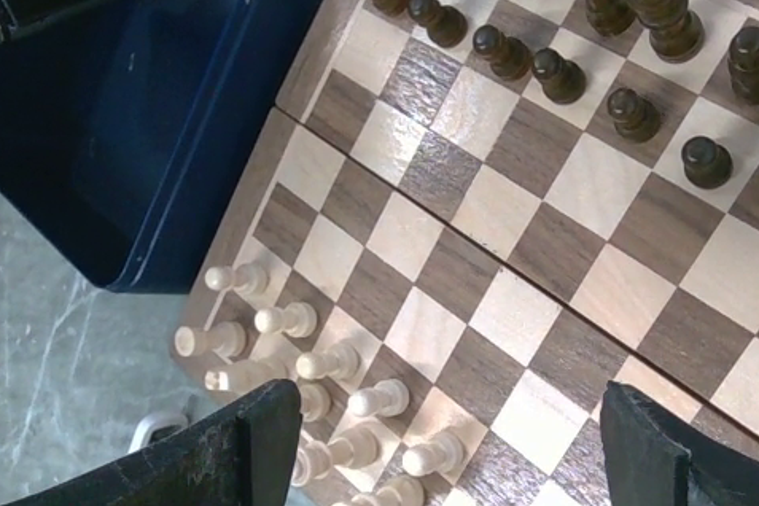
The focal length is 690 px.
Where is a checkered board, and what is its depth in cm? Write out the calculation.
Position in the image: (718, 287)
Endpoints: (552, 294), (738, 1)
Size in the image = √((738 - 552)² + (294 - 1)²) = 347 px
Actual size ≈ 12.0 cm
Depth = focal length · actual size / size in the image = 690 · 12.0 / 347 = 23.9 cm
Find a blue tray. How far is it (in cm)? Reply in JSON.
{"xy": [108, 116], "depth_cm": 42.2}
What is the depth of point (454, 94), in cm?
28.4
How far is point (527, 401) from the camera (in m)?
0.270
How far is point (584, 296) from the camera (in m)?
0.259
